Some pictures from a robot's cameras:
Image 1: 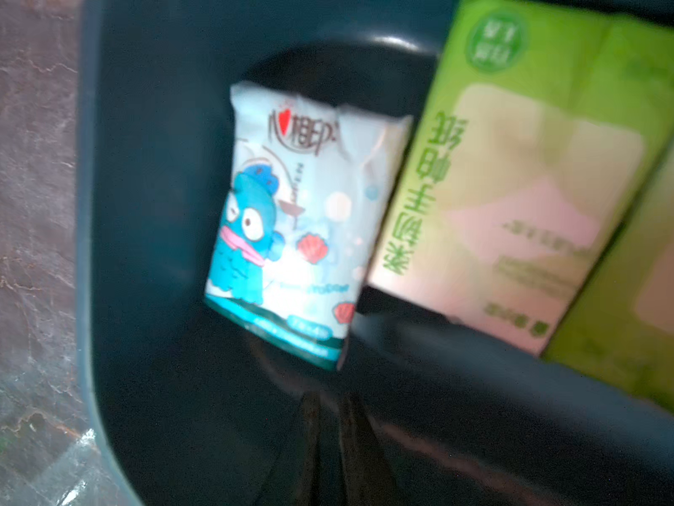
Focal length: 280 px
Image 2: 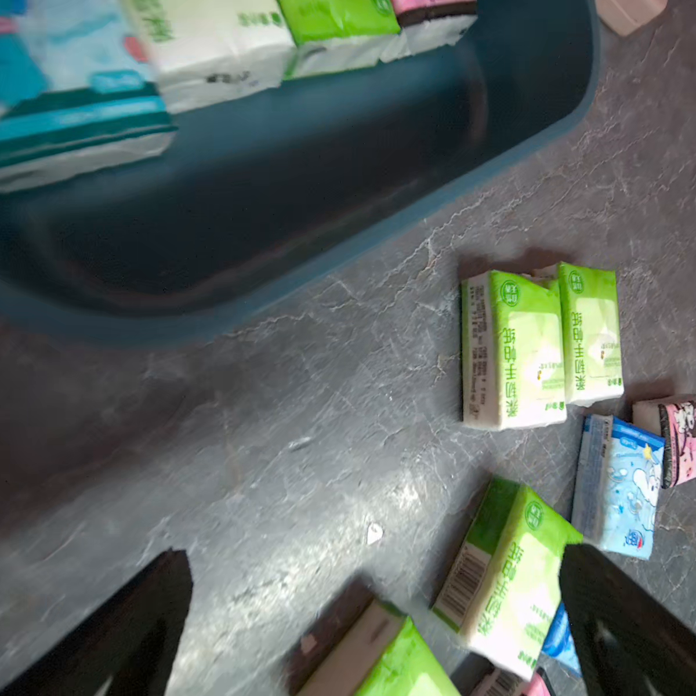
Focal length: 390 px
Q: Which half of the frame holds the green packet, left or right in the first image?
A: right
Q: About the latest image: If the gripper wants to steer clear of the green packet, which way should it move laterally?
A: left
